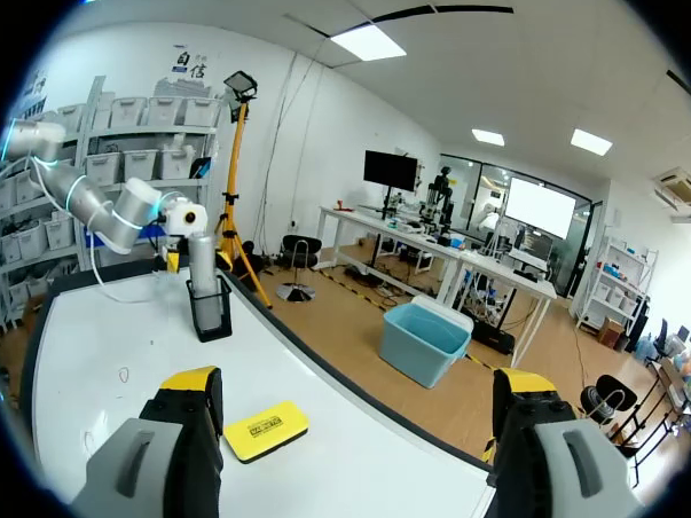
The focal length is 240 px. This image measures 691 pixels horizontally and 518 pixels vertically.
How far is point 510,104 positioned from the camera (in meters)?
2.166

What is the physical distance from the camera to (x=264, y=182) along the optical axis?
258.7cm

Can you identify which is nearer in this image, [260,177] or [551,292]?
[551,292]

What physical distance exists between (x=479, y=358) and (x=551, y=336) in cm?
151.0

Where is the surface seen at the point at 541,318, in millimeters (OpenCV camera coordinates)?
(1343, 395, 1221)

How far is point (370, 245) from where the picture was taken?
4.175 m

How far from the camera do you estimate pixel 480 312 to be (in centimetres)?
240.4

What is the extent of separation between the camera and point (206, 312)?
1.244 ft

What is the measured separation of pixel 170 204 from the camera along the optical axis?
40.0 cm

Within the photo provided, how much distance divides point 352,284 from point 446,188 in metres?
2.320

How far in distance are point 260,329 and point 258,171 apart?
2449mm

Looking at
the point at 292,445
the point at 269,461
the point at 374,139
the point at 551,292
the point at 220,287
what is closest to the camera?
the point at 269,461

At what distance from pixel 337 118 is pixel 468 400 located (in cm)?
350.5

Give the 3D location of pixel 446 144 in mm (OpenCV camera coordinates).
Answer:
(2478, -2884, 5194)

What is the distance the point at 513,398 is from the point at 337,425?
30.0cm

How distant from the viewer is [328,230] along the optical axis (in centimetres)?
354.5

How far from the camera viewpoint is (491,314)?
7.529 ft

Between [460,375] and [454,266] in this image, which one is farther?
[454,266]

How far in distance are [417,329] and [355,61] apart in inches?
119.78

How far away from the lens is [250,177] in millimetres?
2433

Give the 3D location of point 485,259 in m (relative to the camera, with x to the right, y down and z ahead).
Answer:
(1.130, -0.004, 1.728)

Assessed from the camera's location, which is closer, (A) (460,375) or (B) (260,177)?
(A) (460,375)

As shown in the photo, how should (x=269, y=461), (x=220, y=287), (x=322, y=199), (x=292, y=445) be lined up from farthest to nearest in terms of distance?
1. (x=322, y=199)
2. (x=220, y=287)
3. (x=292, y=445)
4. (x=269, y=461)
